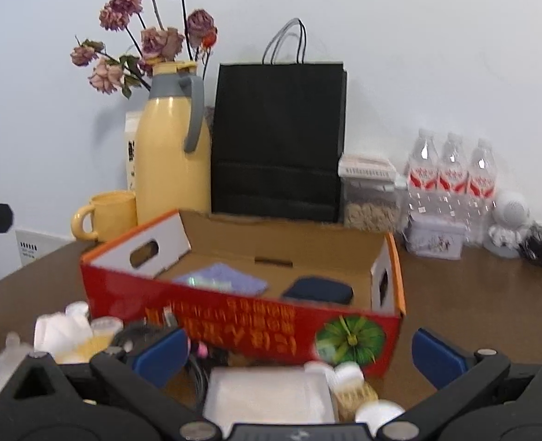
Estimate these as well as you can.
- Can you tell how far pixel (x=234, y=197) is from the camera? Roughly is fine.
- 0.68 metres
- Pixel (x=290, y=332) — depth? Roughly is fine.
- 0.28 metres
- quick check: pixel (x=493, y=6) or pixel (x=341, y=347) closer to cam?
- pixel (x=341, y=347)
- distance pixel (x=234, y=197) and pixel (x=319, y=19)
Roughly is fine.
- 0.42 metres
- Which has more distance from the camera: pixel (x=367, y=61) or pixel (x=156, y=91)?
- pixel (x=367, y=61)
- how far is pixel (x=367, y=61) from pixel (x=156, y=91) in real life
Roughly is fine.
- 0.42 metres
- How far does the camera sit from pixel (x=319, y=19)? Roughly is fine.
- 0.65 metres
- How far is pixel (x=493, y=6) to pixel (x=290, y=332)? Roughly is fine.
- 0.76 metres
